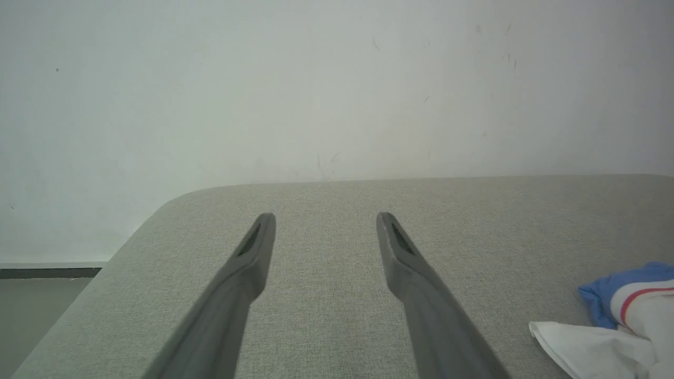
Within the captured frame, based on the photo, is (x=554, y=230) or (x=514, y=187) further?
(x=514, y=187)

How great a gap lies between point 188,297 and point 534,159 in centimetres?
76.9

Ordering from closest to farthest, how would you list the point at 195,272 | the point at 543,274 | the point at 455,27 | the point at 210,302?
1. the point at 210,302
2. the point at 543,274
3. the point at 195,272
4. the point at 455,27

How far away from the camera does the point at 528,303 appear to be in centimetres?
22.7

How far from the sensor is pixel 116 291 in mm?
280

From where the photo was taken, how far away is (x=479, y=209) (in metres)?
0.363

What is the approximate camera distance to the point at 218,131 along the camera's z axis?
0.589 metres

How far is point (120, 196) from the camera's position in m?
0.662

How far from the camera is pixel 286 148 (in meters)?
0.610

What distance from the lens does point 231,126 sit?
0.583m

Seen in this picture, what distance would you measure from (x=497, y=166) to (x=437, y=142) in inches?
6.97

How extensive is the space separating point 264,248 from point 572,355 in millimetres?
240

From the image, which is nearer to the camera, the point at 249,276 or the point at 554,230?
the point at 249,276

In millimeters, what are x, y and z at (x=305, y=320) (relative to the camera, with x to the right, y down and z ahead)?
(-26, 121, 226)

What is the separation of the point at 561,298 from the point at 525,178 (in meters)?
0.293

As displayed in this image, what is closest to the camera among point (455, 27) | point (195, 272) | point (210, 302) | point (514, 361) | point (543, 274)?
point (210, 302)

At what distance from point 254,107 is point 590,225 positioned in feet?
1.971

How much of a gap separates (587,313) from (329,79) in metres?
0.520

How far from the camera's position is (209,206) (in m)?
0.428

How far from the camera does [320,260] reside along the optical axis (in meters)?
0.286

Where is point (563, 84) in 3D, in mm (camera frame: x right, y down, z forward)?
(505, -216, 556)

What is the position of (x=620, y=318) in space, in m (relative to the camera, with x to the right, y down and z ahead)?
(0.230, 0.111, 0.195)
